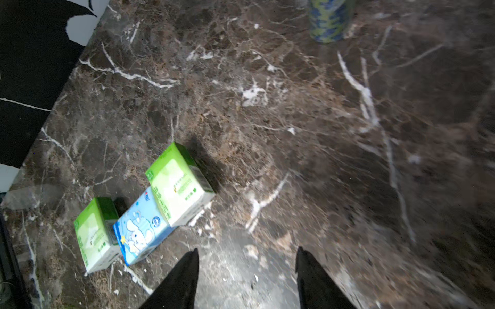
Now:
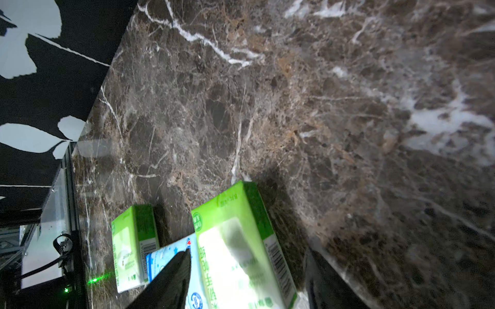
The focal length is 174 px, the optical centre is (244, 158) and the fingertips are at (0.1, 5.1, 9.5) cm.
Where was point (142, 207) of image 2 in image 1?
[104, 198]
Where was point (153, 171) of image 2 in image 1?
[109, 175]
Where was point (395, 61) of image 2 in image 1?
[234, 73]
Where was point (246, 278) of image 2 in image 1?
[182, 186]
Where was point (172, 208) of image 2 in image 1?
[130, 193]
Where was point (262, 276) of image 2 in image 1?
[190, 180]
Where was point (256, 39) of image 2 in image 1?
[174, 73]
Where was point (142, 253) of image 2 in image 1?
[108, 227]
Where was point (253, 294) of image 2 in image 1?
[186, 190]
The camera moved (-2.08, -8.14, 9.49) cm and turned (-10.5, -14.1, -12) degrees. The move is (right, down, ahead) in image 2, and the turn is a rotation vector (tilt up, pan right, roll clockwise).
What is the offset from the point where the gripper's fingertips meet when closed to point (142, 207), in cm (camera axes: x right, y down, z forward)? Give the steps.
In image 1: (104, 198)
Lens distortion: small
With the camera's turn undone = (104, 198) rotated by (10.5, 14.1, 12) degrees = (163, 141)
Parallax in y = 141 - 207 = -66 px
Pixels from centre = 141 - 158 = -17 px
Depth = (focal length * move down - pixels from centre * move ahead) / parallax = (174 * (-8.14) - (-17) * 9.49) / (-66) = (-1416.36 - (-161.33)) / (-66) = -1255.03 / (-66) = 19.0 cm
Right of the camera ≈ -11.2 cm
Down from the camera ≈ 5.0 cm
From the fingertips = (right, down, depth) - fingertips = (-11.2, 5.0, 19.0) - (0.1, 5.1, 9.5) = (-11.3, -0.1, 9.5) cm
If I closed now, would that point be between the fingertips? no
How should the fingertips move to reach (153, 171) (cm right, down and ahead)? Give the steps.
In image 1: (109, 175)
Lens distortion: small
With the camera's turn undone = (109, 175) rotated by (10.5, 14.1, 12) degrees = (169, 122)
Parallax in y = 122 - 171 = -49 px
Pixels from centre = 122 - 158 = -36 px
Depth = (focal length * move down - pixels from centre * move ahead) / parallax = (174 * (-8.14) - (-36) * 9.49) / (-49) = (-1416.36 - (-341.64)) / (-49) = -1074.72 / (-49) = 21.9 cm
Right of the camera ≈ -11.5 cm
Down from the camera ≈ 1.5 cm
From the fingertips = (right, down, depth) - fingertips = (-11.5, 1.5, 21.9) - (0.1, 5.1, 9.5) = (-11.6, -3.6, 12.4) cm
If I closed now, would that point be between the fingertips? no
